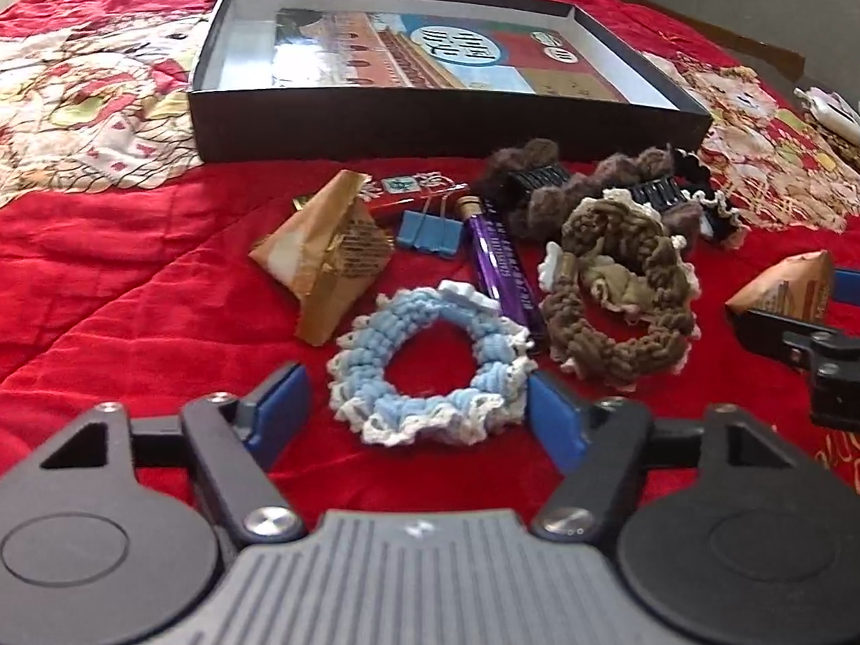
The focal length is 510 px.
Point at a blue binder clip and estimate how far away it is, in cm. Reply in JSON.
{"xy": [427, 228], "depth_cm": 21.9}
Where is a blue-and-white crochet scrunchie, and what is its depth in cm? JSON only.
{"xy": [431, 365], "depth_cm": 17.5}
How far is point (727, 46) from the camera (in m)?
0.822
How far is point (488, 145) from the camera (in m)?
0.273
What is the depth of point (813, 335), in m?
0.146
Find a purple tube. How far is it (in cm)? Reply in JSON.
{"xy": [505, 268], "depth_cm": 20.4}
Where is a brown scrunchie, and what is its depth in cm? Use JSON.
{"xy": [622, 288], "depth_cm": 19.7}
